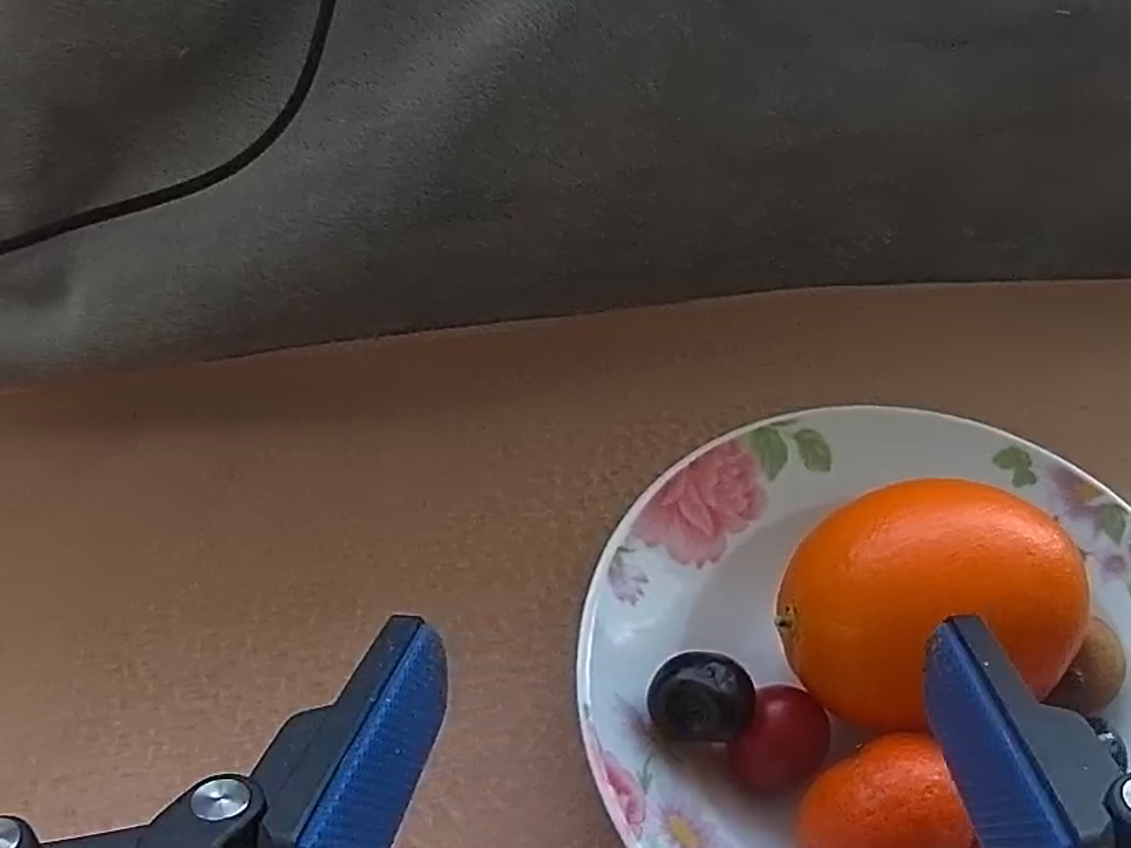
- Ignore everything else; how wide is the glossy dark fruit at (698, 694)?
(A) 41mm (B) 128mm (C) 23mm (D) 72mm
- C
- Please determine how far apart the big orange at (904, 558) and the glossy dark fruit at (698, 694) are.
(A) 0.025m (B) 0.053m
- B
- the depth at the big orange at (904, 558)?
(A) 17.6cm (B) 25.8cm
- A
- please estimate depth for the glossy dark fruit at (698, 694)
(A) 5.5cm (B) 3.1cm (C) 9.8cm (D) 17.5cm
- D
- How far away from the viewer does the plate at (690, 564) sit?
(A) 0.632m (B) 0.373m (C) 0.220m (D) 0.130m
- C
